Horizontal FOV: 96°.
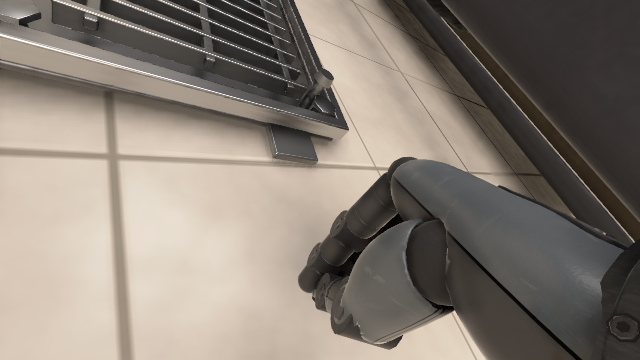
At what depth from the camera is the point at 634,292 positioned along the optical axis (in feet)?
0.140

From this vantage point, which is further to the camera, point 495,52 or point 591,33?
point 495,52

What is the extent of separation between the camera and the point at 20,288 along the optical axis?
15.7 centimetres

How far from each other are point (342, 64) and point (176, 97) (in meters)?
0.394

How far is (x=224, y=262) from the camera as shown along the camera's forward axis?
0.746 feet

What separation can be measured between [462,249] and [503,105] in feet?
1.367

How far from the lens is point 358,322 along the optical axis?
0.340 feet

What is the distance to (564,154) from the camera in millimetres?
1548

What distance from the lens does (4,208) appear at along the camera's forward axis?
172 mm

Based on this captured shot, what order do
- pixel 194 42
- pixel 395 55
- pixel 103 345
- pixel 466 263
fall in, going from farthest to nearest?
1. pixel 395 55
2. pixel 194 42
3. pixel 103 345
4. pixel 466 263

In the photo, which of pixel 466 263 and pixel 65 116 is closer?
pixel 466 263

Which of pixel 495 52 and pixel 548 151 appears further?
pixel 495 52

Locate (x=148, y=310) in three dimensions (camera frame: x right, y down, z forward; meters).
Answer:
(-0.108, 0.082, 0.183)

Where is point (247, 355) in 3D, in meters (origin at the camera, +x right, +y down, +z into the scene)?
(-0.050, 0.121, 0.200)

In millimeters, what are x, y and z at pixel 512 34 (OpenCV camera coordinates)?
(393, -297, 593)

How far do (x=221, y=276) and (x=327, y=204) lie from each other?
0.145 meters

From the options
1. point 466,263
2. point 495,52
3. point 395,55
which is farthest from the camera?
point 395,55

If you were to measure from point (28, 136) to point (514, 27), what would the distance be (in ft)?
2.502

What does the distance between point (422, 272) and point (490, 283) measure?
2.1 centimetres

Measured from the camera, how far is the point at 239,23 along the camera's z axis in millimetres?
367

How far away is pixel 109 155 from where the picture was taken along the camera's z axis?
224 mm

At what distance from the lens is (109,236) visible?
194mm

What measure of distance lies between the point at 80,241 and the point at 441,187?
0.702 feet
